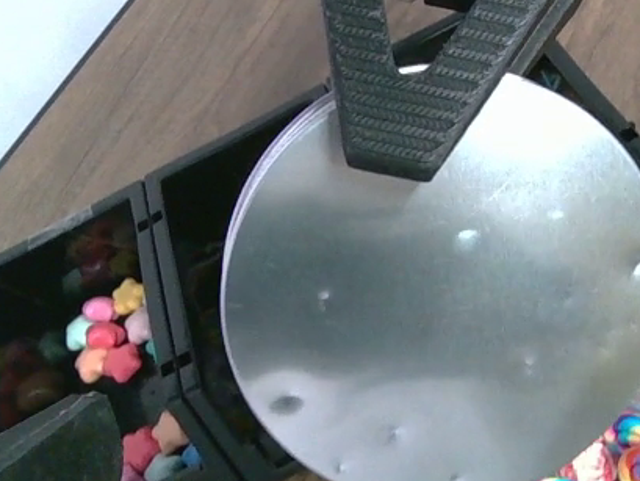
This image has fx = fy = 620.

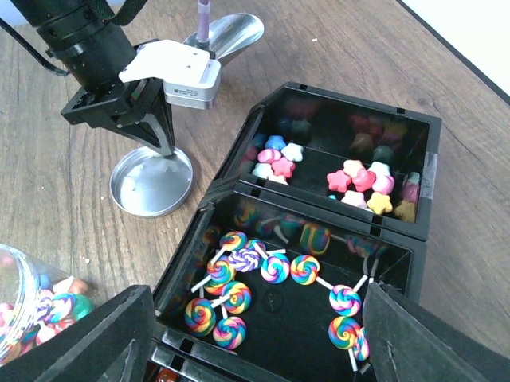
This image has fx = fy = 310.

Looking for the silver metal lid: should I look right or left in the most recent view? left
